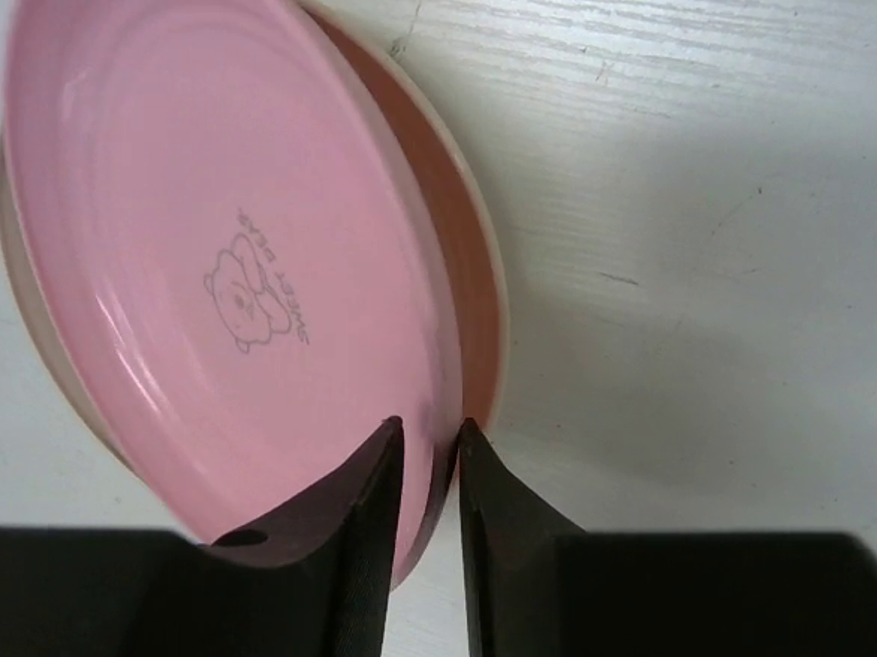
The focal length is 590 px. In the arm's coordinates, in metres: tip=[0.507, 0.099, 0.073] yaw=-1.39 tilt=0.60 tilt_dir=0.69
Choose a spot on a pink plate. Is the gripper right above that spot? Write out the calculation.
Pink plate: pixel (234, 244)
Spot straight below the gripper: (443, 415)
Offset right in the picture ≈ -0.086 m
Offset up in the picture ≈ 0.035 m
Picture right, in the arm's axes = (cos(yaw), sin(yaw)) = (cos(-1.39), sin(-1.39)) = (0.180, -0.984)
Picture up, in the arm's axes = (-sin(yaw), cos(yaw)) = (0.984, 0.180)
Move = offset right × picture right + offset up × picture up = -0.086 × (0.180, -0.984) + 0.035 × (0.984, 0.180) = (0.019, 0.091) m
Target = tip + move = (0.507, 0.099) + (0.019, 0.091) = (0.526, 0.190) m
Distance to move = √(0.019² + 0.091²) = 0.093 m
Lined up (within 0.02 m)? 0.093 ≥ 0.02, so no
